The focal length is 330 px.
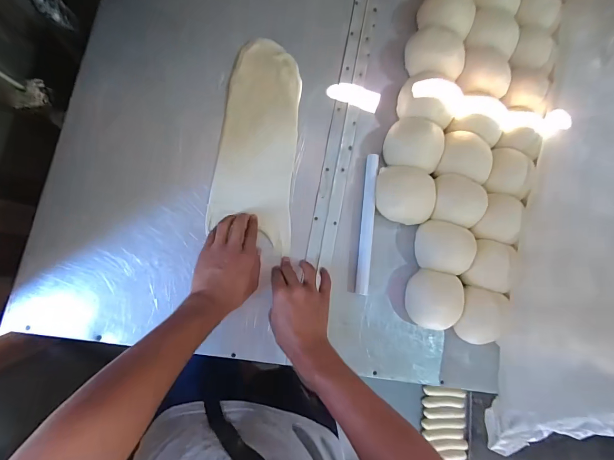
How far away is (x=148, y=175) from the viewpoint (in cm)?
51.0

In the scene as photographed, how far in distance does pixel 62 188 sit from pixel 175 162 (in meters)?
0.159

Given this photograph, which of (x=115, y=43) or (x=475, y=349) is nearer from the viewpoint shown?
(x=115, y=43)

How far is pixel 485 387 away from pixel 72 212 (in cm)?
75.9

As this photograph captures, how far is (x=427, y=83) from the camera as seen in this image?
0.581 m

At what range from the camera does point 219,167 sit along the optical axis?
0.538 m

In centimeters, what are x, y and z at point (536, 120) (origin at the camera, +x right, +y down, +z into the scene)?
(44.4, -21.2, 62.8)

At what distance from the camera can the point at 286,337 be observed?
44.9 centimetres

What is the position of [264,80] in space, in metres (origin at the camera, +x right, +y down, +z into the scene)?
(-0.073, -0.257, 0.560)

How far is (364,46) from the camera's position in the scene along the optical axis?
620 mm

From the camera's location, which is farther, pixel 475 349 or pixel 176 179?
pixel 475 349

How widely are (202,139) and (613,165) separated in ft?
2.685

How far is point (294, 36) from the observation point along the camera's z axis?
593 millimetres

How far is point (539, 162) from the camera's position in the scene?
0.609 meters

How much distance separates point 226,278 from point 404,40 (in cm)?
55.9

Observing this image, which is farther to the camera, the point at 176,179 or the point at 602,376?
the point at 602,376

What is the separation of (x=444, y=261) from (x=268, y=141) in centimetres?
38.5

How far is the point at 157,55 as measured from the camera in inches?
20.79

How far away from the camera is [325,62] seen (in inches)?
23.70

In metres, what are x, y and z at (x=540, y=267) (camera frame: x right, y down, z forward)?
(0.408, 0.065, 0.570)

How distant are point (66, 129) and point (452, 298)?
68.5cm
